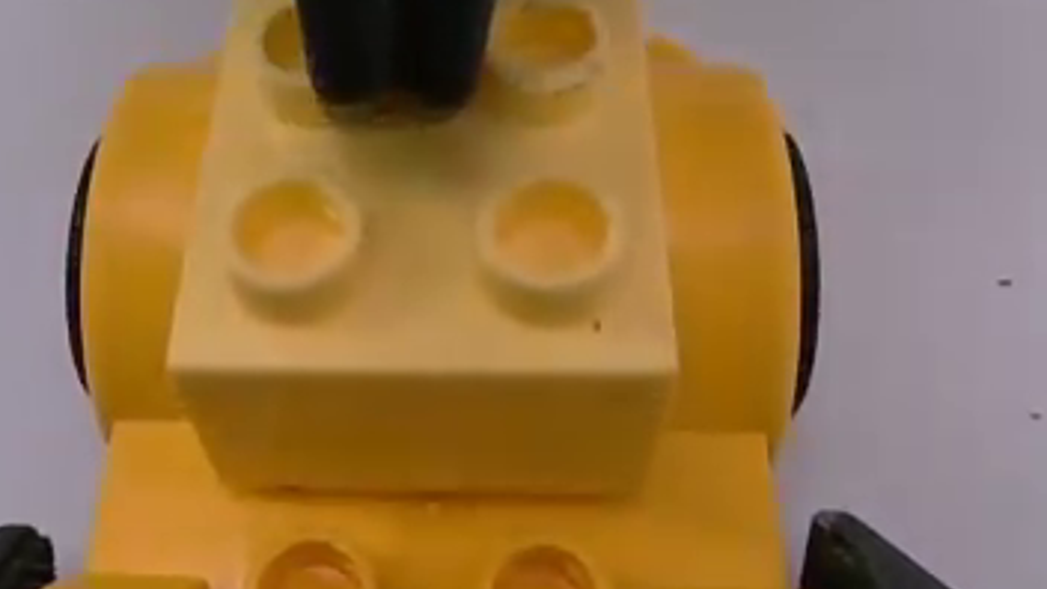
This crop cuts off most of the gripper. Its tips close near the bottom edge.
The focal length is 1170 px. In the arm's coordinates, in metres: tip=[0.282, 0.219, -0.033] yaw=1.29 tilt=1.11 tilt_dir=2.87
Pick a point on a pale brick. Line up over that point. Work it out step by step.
Pale brick: pixel (426, 379)
Going straight down, the gripper lands at: (422, 587)
Gap right in the picture ≈ 0.000 m
Gap up in the picture ≈ 0.002 m
Picture right, in the arm's axes = (cos(yaw), sin(yaw)) = (cos(1.29), sin(1.29)) = (0.277, 0.961)
Picture up, in the arm's axes = (-sin(yaw), cos(yaw)) = (-0.961, 0.277)
Move = gap right · picture right + gap up · picture up = 0.000 · (0.277, 0.961) + 0.002 · (-0.961, 0.277) = (-0.002, 0.001) m
Goal = tip + move = (0.282, 0.219) + (-0.002, 0.001) = (0.280, 0.220) m
Distance to move = √((-0.002)² + 0.001²) = 0.002 m
Lined up to begin with (within 0.02 m)? 0.002 < 0.02, so yes
